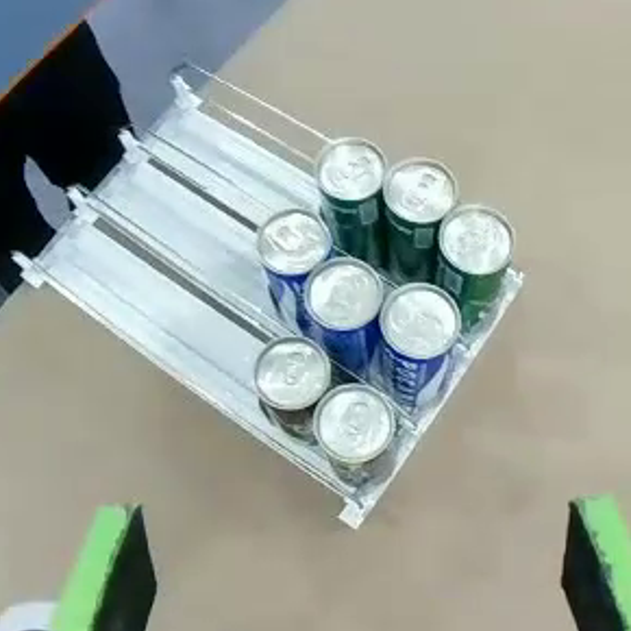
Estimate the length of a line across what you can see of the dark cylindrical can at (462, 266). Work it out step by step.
Physical span ~ 4.5 cm
Edge pixels: (439, 264), (506, 270)
Span in pixels = sqrt((506 - 439)**2 + (270 - 264)**2) = 67 px
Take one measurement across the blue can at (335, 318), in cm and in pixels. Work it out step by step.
Physical span ~ 4.2 cm
Edge pixels: (312, 318), (377, 318)
Span in pixels = 377 - 312 = 65 px
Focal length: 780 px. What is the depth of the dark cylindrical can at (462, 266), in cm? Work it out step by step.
Depth = focal length * physical span / span in pixels = 780 * 4.5 / 67 = 52.4 cm
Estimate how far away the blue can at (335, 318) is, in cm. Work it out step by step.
Depth = focal length * physical span / span in pixels = 780 * 4.2 / 65 = 50.4 cm
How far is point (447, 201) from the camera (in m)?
0.54
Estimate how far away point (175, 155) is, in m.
0.73
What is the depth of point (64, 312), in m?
0.67
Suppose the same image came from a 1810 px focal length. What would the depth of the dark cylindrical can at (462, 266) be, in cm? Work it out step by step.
Depth = focal length * physical span / span in pixels = 1810 * 4.5 / 67 = 121.6 cm
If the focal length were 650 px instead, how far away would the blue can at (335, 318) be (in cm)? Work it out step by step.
Depth = focal length * physical span / span in pixels = 650 * 4.2 / 65 = 42.0 cm
